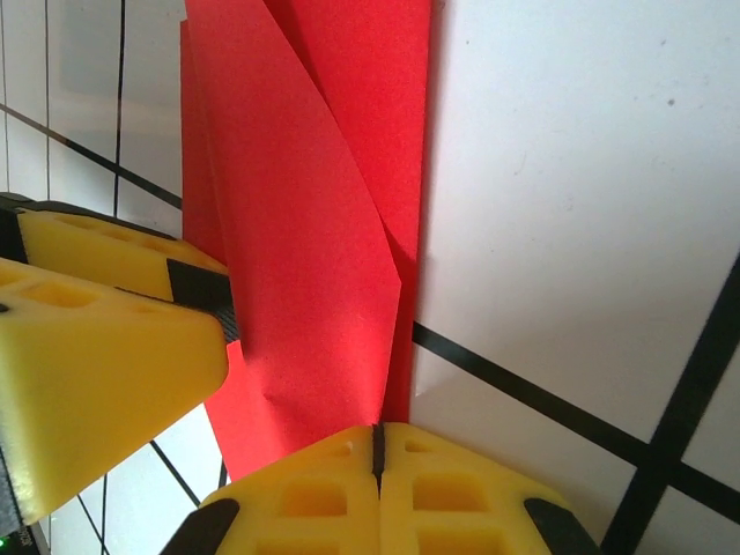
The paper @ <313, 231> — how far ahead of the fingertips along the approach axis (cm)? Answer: 2.5 centimeters.
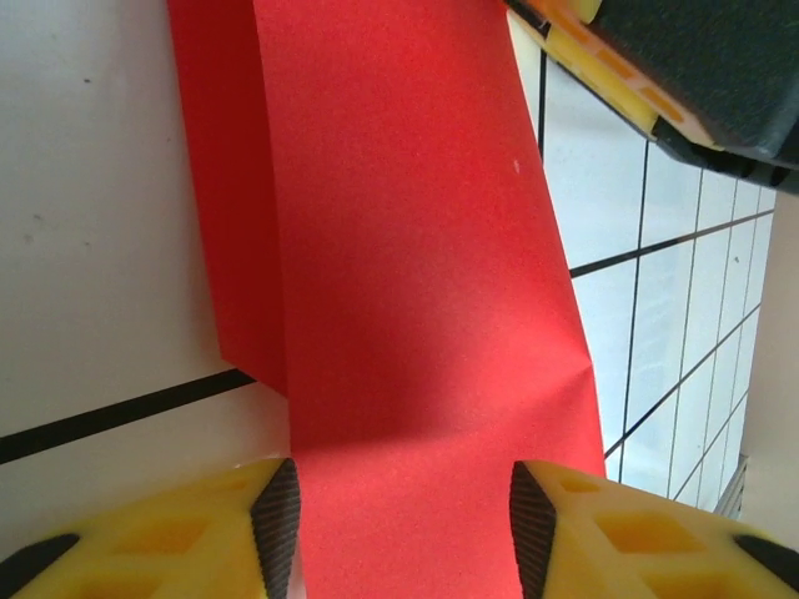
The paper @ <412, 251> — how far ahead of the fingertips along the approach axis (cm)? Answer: 4.3 centimeters.
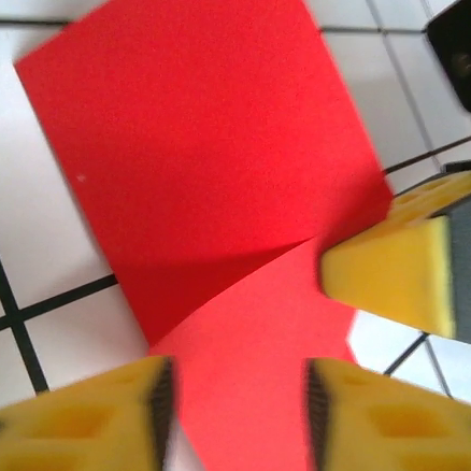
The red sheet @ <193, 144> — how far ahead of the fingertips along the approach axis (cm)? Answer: 6.9 centimeters.
